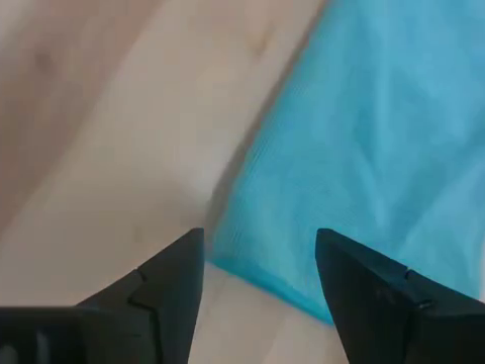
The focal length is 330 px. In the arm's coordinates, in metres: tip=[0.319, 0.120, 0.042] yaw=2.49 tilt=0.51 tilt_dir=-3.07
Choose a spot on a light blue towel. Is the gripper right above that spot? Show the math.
Light blue towel: pixel (415, 95)
Where the gripper would land: (206, 218)
Offset right in the image ≈ 0.140 m
Offset up in the image ≈ 0.073 m
Image right, in the arm's axes = (cos(yaw), sin(yaw)) = (cos(2.49), sin(2.49)) = (-0.795, 0.606)
Image up, in the arm's axes = (-sin(yaw), cos(yaw)) = (-0.606, -0.795)
Move = offset right × image right + offset up × image up = 0.140 × (-0.795, 0.606) + 0.073 × (-0.606, -0.795) = (-0.156, 0.027) m
Goal = tip + move = (0.319, 0.120) + (-0.156, 0.027) = (0.163, 0.147) m
Distance to move = √((-0.156)² + 0.027²) = 0.158 m
Lined up (within 0.02 m)? 0.158 ≥ 0.02, so no
